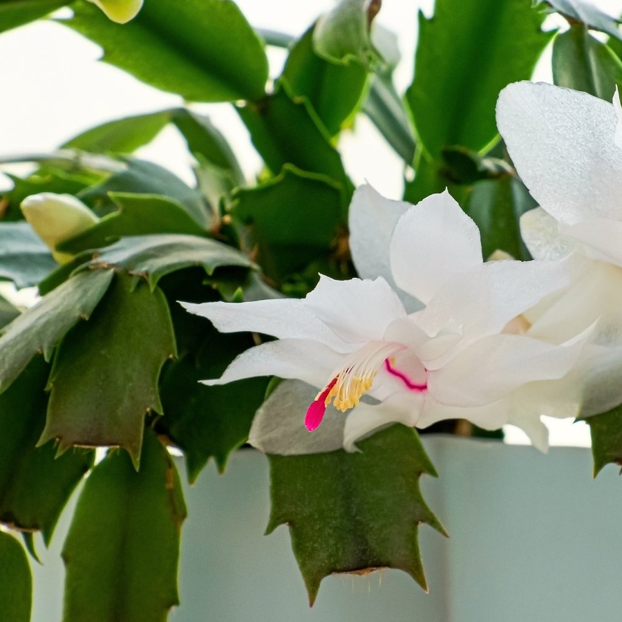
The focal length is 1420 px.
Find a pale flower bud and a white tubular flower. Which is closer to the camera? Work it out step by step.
Pale flower bud: at (57, 218), depth ≈ 30.9 cm
White tubular flower: at (406, 325), depth ≈ 23.1 cm
Compare the depths: 23.1 < 30.9
Closer to the camera: white tubular flower
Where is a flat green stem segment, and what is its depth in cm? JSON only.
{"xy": [110, 371], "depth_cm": 26.0}
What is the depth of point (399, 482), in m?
0.266
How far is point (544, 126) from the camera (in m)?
0.229
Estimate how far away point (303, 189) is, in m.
0.333
